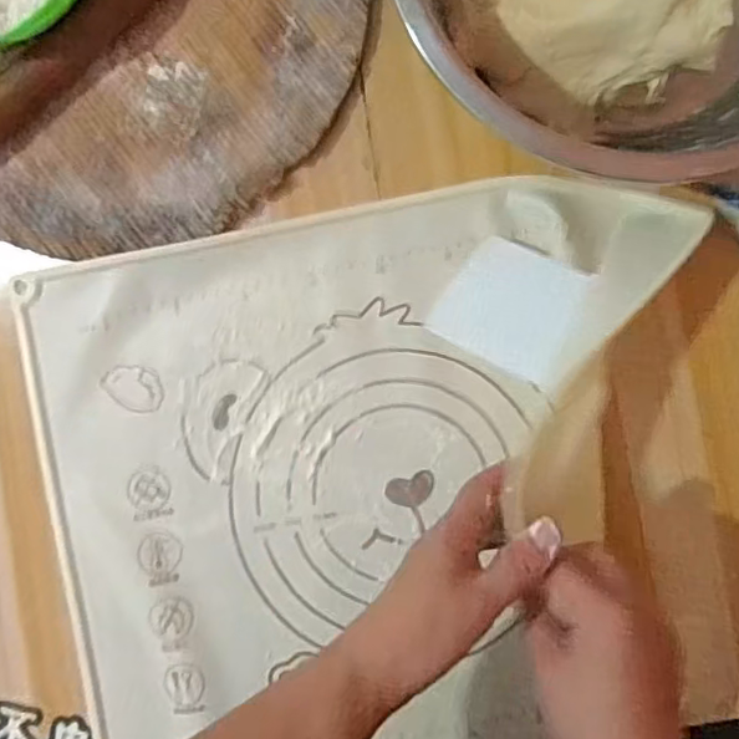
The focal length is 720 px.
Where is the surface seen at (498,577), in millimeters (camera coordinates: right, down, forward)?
(67, 102, 376)

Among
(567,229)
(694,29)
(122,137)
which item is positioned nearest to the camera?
(694,29)

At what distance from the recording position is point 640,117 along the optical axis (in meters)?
0.46

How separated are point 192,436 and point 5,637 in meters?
0.20

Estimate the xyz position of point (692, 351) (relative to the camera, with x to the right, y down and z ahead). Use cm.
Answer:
(22.4, -1.2, 47.7)

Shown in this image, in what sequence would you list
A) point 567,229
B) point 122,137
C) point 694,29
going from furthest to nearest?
point 122,137
point 567,229
point 694,29

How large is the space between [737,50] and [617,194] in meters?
0.14

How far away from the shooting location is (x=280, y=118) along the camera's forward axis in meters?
0.49

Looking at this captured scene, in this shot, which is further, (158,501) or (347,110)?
(158,501)

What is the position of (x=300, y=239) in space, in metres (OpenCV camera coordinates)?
(-0.047, -0.093, 0.507)

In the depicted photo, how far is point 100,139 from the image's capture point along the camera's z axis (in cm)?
51.1

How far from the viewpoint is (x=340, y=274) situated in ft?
1.66

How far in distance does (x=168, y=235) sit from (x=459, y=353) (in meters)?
0.22

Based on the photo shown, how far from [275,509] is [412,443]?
0.10 m

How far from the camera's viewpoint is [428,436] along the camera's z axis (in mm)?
513

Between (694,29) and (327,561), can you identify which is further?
(327,561)

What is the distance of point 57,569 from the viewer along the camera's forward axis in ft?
1.87

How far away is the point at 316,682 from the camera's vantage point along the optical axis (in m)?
0.36

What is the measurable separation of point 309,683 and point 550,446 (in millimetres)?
169

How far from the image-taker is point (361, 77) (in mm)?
482

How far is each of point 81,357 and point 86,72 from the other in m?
0.20

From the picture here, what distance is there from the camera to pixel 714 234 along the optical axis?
1.504ft
